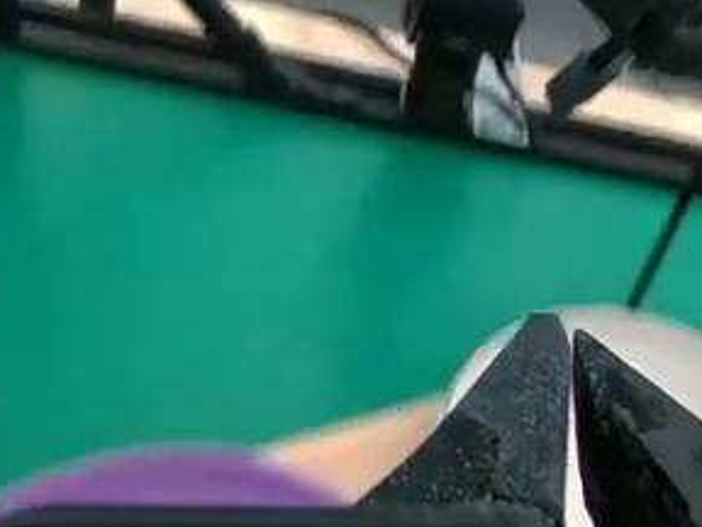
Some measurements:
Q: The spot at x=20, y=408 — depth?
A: about 42.0 centimetres
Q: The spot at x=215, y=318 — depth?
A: about 48.0 centimetres
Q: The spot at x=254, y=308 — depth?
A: about 49.1 centimetres
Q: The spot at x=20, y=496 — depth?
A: about 28.4 centimetres
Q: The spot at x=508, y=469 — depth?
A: about 6.5 centimetres
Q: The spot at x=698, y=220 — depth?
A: about 63.7 centimetres
